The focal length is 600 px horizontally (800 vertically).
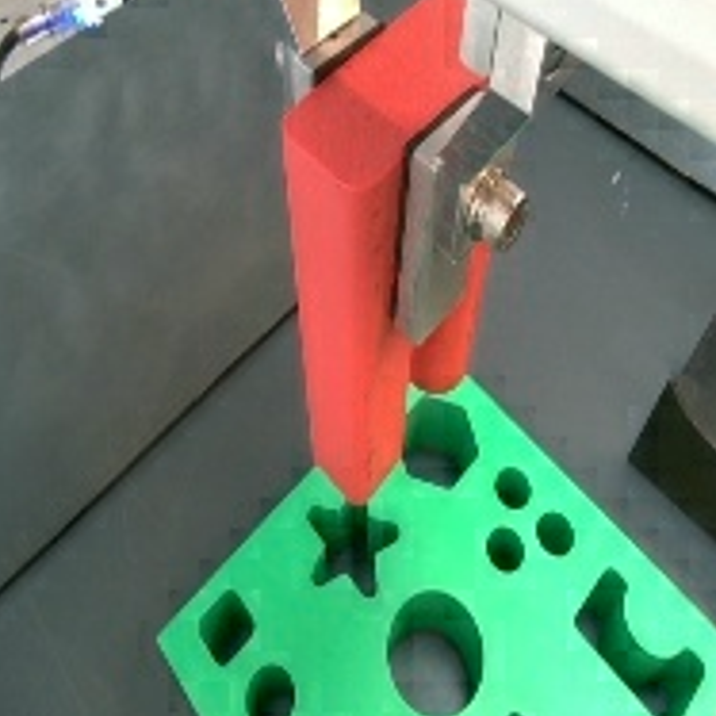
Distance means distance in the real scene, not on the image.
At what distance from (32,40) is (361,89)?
0.612m

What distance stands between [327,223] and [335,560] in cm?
30.2

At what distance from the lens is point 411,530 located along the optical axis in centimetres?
35.9

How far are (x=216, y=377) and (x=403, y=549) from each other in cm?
19.1

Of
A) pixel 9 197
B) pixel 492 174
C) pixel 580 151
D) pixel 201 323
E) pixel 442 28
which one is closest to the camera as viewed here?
pixel 492 174

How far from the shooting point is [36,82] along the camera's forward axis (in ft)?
1.276

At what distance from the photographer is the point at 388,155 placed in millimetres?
118

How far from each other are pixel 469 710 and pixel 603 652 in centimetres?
10.1

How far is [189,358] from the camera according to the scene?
451 millimetres

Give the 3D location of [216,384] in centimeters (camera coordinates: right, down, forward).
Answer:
(-11.2, 1.6, 47.2)

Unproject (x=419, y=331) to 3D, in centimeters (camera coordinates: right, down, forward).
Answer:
(1.4, -0.5, 14.1)

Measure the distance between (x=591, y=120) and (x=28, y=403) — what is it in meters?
0.547

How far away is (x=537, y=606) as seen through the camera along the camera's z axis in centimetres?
33.6

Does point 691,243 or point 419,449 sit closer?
point 419,449

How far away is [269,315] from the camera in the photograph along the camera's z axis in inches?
19.09

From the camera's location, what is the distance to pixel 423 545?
35.4cm

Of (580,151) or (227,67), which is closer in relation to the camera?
(227,67)

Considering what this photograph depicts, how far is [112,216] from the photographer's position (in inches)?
16.30

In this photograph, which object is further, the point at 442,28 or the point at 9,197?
the point at 9,197

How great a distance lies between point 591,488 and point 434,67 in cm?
34.8

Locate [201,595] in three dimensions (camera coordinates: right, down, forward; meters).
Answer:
(-0.091, 0.103, 0.342)

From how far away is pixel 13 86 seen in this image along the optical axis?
38.3cm

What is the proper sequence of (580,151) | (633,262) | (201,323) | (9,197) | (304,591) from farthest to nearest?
(580,151), (633,262), (201,323), (9,197), (304,591)
